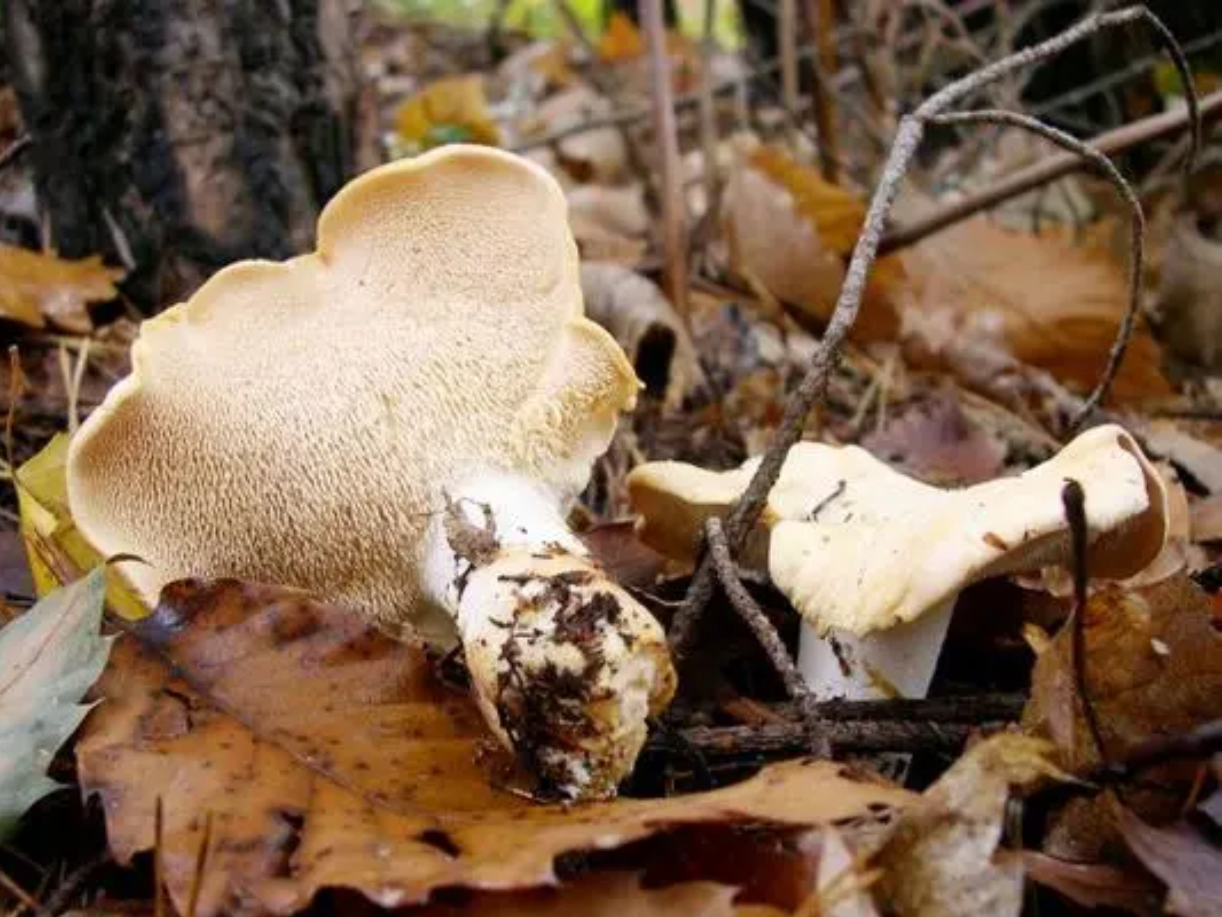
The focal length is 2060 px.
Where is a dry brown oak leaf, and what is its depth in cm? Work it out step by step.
Position in the image: (347, 769)
Opposite edges: (85, 727), (904, 803)
Apparent size = sqrt((904 - 85)**2 + (803 - 727)**2) = 823 px
Real size ~ 12.5 cm
Depth = focal length * real size / apparent size = 2060 * 12.5 / 823 = 31.3 cm
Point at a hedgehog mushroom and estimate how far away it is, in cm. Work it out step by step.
Position in the image: (400, 445)
Opposite edges: (225, 271), (656, 707)
Apparent size = sqrt((656 - 225)**2 + (707 - 271)**2) = 613 px
Real size ~ 10.6 cm
Depth = focal length * real size / apparent size = 2060 * 10.6 / 613 = 35.6 cm
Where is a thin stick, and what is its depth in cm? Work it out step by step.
Position in the image: (858, 287)
Opposite edges: (670, 640), (1106, 12)
Apparent size = sqrt((1106 - 670)**2 + (640 - 12)**2) = 765 px
Real size ~ 13.2 cm
Depth = focal length * real size / apparent size = 2060 * 13.2 / 765 = 35.5 cm
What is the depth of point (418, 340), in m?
0.362
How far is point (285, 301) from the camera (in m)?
0.357
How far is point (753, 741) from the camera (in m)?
0.334
